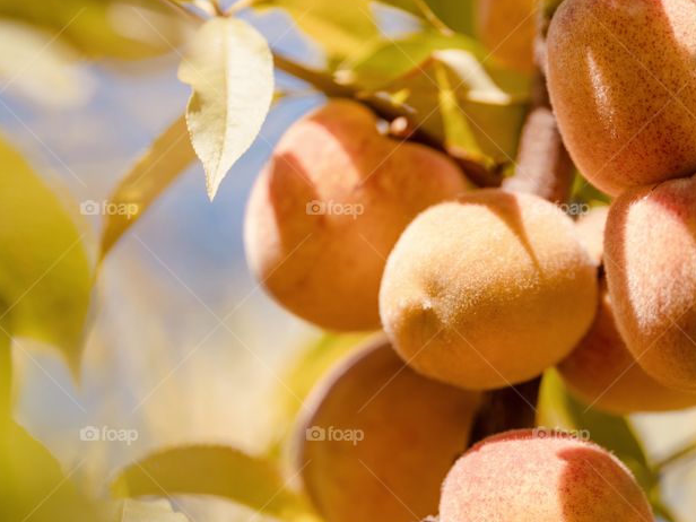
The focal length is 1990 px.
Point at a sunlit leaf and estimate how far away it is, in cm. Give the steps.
Position in the image: (226, 93)
Edges: (212, 197), (233, 17)
Apparent size = √((233 − 212)² + (197 − 17)²) = 181 px
Physical size ≈ 4.6 cm
Depth = focal length × physical size / apparent size = 1990 × 4.6 / 181 = 50.6 cm
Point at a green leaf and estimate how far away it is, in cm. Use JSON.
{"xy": [224, 485], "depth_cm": 62.5}
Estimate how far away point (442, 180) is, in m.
0.602
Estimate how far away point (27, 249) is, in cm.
46.5
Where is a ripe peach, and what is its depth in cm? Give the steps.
Position in the image: (337, 214)
Edges: (288, 310), (381, 136)
Apparent size = √((381 − 288)² + (310 − 136)²) = 197 px
Physical size ≈ 5.9 cm
Depth = focal length × physical size / apparent size = 1990 × 5.9 / 197 = 59.6 cm
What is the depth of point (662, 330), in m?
0.498
